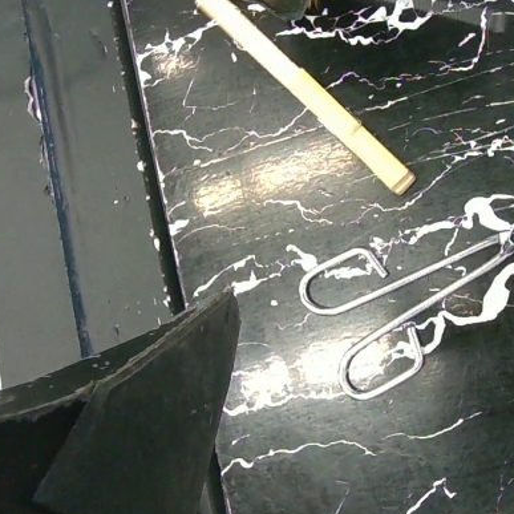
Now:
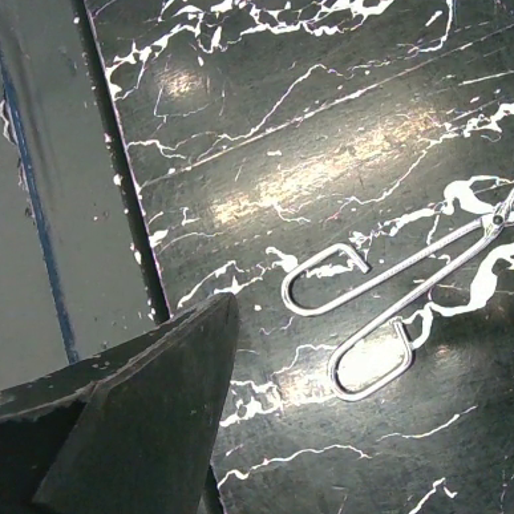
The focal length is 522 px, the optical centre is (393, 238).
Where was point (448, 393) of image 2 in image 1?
[454, 399]
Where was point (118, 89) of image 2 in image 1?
[148, 77]
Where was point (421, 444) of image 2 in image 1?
[425, 445]
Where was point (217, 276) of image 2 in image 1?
[235, 269]
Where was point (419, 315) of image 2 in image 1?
[431, 322]
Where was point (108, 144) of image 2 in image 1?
[134, 129]
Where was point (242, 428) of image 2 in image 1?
[250, 418]
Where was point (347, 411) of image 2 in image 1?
[355, 409]
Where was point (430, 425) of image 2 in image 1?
[435, 428]
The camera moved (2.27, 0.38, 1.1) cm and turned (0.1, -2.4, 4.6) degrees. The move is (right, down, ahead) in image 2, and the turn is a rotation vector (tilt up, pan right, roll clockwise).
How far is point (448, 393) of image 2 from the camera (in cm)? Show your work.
Same point in image 1: (454, 399)
Lens distortion: small
Without the rotation = (454, 399) rotated by (-0.1, 2.4, -4.6) degrees = (489, 395)
Shift in x = 489 - 448 = 41 px
Pixels from centre = 489 - 393 = 96 px
Depth = (focal length × move right - pixels from centre × move ahead) / shift = (522 × 2.27 - 96 × 1.1) / 41 = (1184.94 - 105.6) / 41 = 1079.34 / 41 = 26.3 cm
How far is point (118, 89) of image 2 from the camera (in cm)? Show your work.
Same point in image 1: (148, 77)
Lens distortion: small
Without the rotation = (148, 77) rotated by (-0.1, 2.4, -4.6) degrees = (163, 100)
Shift in x = 163 - 118 = 45 px
Pixels from centre = 163 - 393 = -230 px
Depth = (focal length × move right - pixels from centre × move ahead) / shift = (522 × 2.27 - (-230) × 1.1) / 45 = (1184.94 - (-253)) / 45 = 1437.94 / 45 = 32.0 cm
